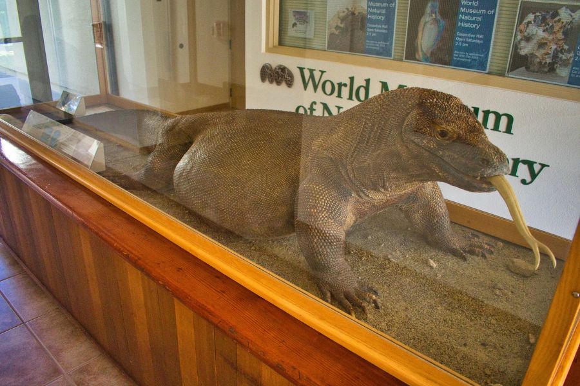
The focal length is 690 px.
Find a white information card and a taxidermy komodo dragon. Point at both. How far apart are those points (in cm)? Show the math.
White information card: pixel (66, 141), depth ~ 251.2 cm
Taxidermy komodo dragon: pixel (330, 175), depth ~ 159.4 cm
Difference across the image ~ 91.8 cm
Depth difference = 251.2 - 159.4 = 91.8 cm
Straight-line distance = sqrt(difference across the image**2 + depth difference**2) = sqrt(91.8**2 + 91.8**2) = 129.8 cm
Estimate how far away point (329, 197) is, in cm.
160.0
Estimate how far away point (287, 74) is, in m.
1.545
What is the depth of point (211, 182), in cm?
192.8
